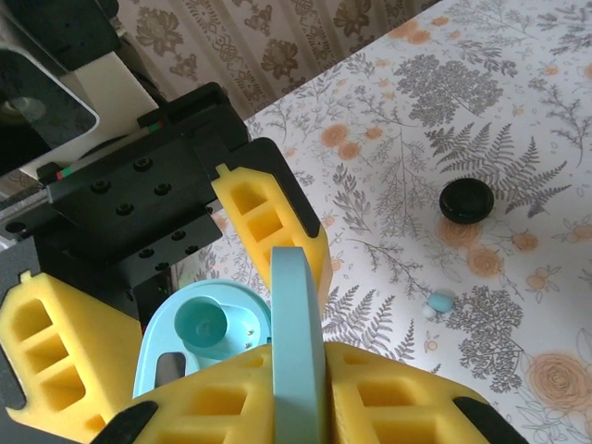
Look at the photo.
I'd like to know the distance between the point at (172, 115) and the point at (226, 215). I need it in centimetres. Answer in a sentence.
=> I'd say 37.1 cm.
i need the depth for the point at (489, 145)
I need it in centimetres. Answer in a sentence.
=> The point at (489, 145) sits about 38.9 cm away.
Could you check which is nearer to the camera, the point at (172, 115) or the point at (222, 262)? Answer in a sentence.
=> The closer one is the point at (172, 115).
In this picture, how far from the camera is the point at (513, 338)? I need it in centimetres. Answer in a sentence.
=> I'd estimate 28.9 cm.
